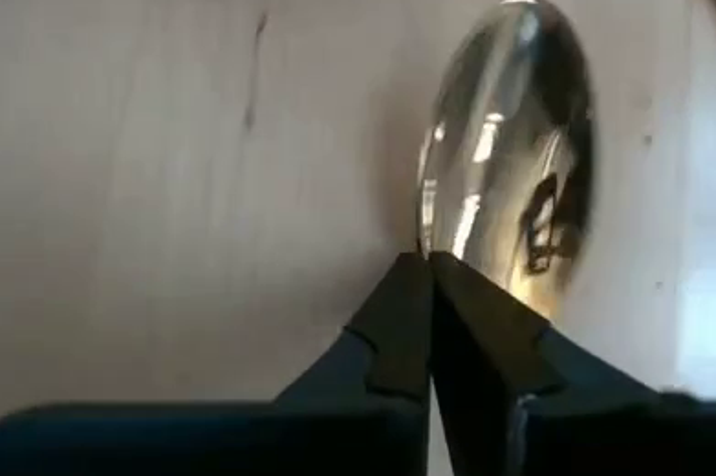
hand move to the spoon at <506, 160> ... right by 17 millimetres, up by 19 millimetres, forward by 15 millimetres
